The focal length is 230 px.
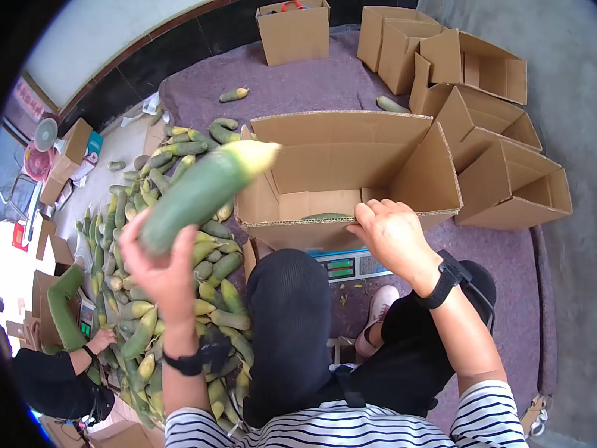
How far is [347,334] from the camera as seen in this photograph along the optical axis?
0.651 m

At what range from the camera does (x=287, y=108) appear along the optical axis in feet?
3.082

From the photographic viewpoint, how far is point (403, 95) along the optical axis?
0.871 metres

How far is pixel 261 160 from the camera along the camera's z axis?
0.255 m

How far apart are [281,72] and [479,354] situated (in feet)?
4.315

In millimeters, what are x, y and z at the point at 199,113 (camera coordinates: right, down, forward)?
(-526, -562, 1003)

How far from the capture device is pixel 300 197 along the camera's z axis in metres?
0.662

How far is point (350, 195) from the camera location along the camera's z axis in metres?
0.666

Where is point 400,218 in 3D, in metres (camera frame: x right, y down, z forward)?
(0.126, -0.008, 0.264)

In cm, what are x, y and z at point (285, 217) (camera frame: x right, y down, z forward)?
(-3.7, -1.9, 66.6)

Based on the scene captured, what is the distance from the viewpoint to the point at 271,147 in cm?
27.3

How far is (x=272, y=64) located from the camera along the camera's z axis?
1.036 metres

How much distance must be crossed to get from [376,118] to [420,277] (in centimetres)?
28.4

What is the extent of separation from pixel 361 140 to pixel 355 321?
0.536 m

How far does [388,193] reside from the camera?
63.7cm

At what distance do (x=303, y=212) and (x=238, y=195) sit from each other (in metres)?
0.346
